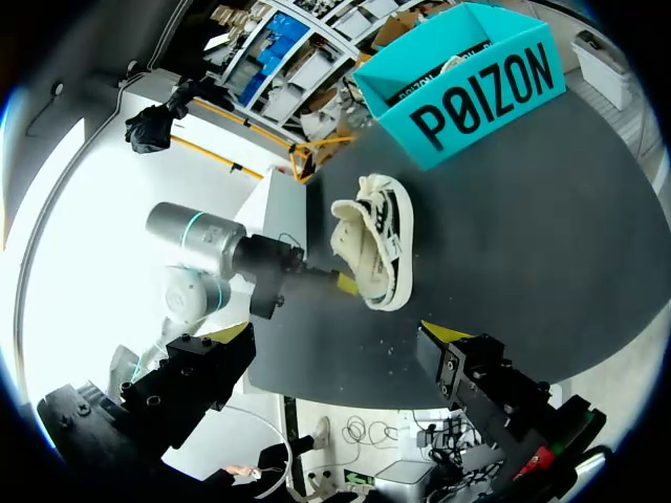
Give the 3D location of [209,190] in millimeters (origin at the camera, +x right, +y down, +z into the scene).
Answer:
(-1168, -540, 1734)

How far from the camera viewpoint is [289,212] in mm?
638

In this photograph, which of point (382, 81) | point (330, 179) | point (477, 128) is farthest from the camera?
point (330, 179)

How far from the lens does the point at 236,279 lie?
688mm

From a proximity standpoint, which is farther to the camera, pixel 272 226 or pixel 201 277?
pixel 272 226

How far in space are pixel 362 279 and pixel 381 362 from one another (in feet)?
0.494

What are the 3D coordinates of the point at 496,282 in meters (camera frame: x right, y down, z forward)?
(0.218, 0.045, 0.244)

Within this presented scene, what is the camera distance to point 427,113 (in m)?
0.277

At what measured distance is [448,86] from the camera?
0.749 ft

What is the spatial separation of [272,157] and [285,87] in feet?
2.636

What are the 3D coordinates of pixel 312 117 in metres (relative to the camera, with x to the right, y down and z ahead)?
(-0.283, -1.541, 2.264)

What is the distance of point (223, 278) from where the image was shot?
310 millimetres

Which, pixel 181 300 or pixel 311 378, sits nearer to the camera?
pixel 181 300

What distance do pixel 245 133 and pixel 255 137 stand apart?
0.393ft

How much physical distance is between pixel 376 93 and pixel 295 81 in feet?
5.711

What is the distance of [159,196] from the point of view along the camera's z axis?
53.58 inches

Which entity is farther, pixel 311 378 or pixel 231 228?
pixel 311 378

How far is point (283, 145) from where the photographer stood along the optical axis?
214.4cm

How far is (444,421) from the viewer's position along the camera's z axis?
638 mm

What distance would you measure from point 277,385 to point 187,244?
48.6 cm

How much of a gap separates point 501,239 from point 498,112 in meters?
0.223

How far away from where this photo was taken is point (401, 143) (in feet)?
1.098

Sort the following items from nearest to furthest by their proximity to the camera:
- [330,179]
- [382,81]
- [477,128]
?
[477,128]
[382,81]
[330,179]
